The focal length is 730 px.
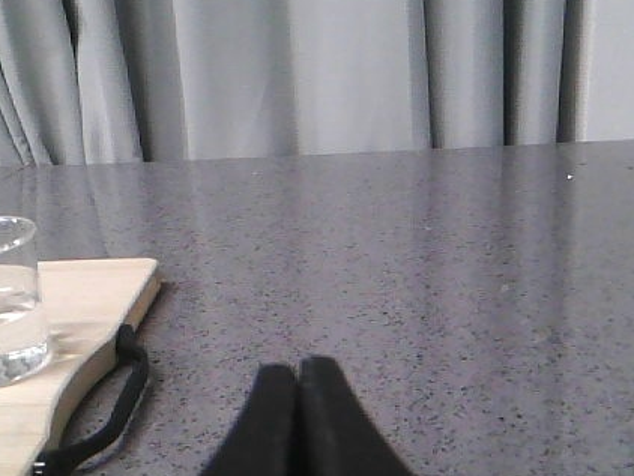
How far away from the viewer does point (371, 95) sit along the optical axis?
0.72 meters

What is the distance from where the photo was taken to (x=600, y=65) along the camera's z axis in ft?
2.30

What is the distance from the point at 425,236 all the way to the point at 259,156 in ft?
0.97

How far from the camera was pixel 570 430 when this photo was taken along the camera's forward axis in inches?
11.48

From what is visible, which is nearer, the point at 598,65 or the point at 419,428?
the point at 419,428

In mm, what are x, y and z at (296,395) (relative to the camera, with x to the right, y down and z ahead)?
(-3, 21, 101)

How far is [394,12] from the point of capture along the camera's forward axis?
69.0cm

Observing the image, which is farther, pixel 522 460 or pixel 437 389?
pixel 437 389

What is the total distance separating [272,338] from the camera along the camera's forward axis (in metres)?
0.37

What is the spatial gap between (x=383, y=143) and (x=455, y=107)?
3.11 inches

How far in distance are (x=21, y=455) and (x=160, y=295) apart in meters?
0.17

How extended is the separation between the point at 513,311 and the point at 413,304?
0.05 metres

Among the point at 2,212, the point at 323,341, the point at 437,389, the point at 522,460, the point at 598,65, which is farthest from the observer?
the point at 598,65

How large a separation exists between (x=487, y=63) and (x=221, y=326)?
44.1 centimetres

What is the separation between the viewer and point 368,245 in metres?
0.49

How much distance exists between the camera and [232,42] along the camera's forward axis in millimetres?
710

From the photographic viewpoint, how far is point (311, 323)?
38.8 cm

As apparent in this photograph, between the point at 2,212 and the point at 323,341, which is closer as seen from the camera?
the point at 323,341

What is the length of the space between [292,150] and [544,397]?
1.615ft

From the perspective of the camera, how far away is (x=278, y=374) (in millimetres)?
109

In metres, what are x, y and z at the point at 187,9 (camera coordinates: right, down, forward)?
(-0.123, -0.216, 0.690)

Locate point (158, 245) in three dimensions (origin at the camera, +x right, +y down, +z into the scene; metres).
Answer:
(-0.111, 0.005, 0.513)

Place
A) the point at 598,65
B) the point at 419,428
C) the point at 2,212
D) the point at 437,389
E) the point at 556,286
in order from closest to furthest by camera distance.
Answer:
the point at 419,428 → the point at 437,389 → the point at 556,286 → the point at 2,212 → the point at 598,65
